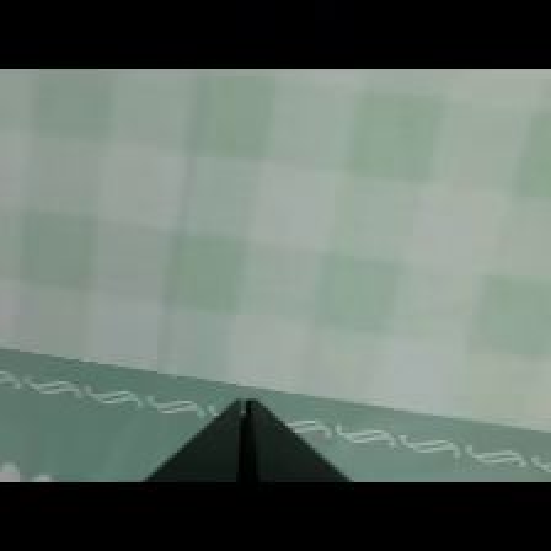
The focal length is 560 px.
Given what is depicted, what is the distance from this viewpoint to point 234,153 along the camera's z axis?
12.06 inches

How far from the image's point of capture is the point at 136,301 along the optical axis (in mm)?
333

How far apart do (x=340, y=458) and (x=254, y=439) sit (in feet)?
0.648

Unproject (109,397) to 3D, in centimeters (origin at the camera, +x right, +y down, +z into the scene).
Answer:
(-8.0, 5.6, 34.8)

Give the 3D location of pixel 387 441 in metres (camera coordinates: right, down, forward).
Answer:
(0.089, 0.082, 0.339)

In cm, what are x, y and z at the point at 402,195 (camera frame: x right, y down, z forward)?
(8.8, -5.9, 30.3)

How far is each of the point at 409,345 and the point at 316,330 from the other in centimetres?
5.4

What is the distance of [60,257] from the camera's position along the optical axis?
331 millimetres

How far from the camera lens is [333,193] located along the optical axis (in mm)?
307

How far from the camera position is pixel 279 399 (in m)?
0.339

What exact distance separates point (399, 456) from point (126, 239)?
20.8 centimetres

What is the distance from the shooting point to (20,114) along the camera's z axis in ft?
1.030

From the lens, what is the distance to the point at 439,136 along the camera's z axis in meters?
0.292

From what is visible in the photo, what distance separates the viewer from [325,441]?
343 millimetres

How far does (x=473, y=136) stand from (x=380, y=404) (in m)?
0.156

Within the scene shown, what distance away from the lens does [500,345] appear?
12.50 inches

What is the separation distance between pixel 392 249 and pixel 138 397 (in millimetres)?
174

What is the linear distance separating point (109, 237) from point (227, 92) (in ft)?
0.342
